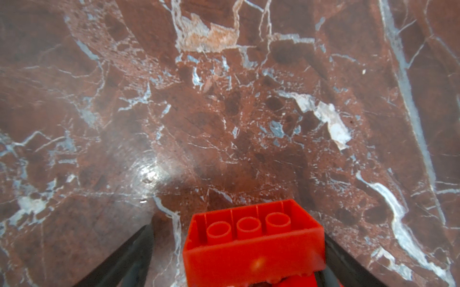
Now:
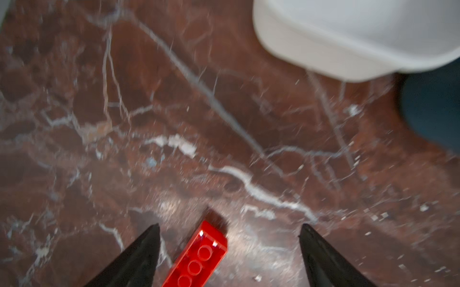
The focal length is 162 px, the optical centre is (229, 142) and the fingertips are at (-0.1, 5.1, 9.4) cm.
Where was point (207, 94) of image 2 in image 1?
[400, 63]
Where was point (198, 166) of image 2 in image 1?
[343, 166]
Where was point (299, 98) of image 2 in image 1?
out of view
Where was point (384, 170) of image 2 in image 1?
out of view
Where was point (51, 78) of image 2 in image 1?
out of view
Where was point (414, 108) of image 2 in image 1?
out of view
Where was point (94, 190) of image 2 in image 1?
[165, 136]
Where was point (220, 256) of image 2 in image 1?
out of view
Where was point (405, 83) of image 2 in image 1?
out of view
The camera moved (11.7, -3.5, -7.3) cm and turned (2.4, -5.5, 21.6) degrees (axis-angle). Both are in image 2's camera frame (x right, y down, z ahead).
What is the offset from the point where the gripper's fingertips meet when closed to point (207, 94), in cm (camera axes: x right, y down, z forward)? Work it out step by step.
Same point in image 1: (400, 63)
Lens distortion: small
Without the rotation = (400, 63) rotated by (-2.4, 5.5, -21.6) degrees = (385, 0)
Disparity in x = 385 − 207 = 178 px
Pixels from centre = 385 − 229 = 156 px
Depth = (focal length × move right − pixels from centre × move ahead) / disparity = (162 × 11.7 − 156 × (-7.3)) / 178 = (1895.4 − (-1138.8)) / 178 = 3034.2 / 178 = 17.0 cm
Right of the camera ≈ -2.3 cm
Down from the camera ≈ -4.8 cm
Offset = (right, down, depth) − fingertips = (-2.3, -4.8, 17.0) − (-0.1, 5.1, 9.4) = (-2.2, -9.9, 7.6) cm
Between the fingers? no
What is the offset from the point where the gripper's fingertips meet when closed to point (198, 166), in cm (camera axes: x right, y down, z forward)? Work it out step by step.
Same point in image 1: (343, 166)
Lens distortion: small
Without the rotation = (343, 166) rotated by (-2.4, 5.5, -21.6) degrees = (370, 125)
Disparity in x = 370 − 198 = 172 px
Pixels from centre = 370 − 229 = 141 px
Depth = (focal length × move right − pixels from centre × move ahead) / disparity = (162 × 11.7 − 141 × (-7.3)) / 172 = (1895.4 − (-1029.3)) / 172 = 2924.7 / 172 = 17.0 cm
Right of the camera ≈ -3.2 cm
Down from the camera ≈ 2.3 cm
Offset = (right, down, depth) − fingertips = (-3.2, 2.3, 17.0) − (-0.1, 5.1, 9.4) = (-3.1, -2.8, 7.6) cm
Between the fingers? no
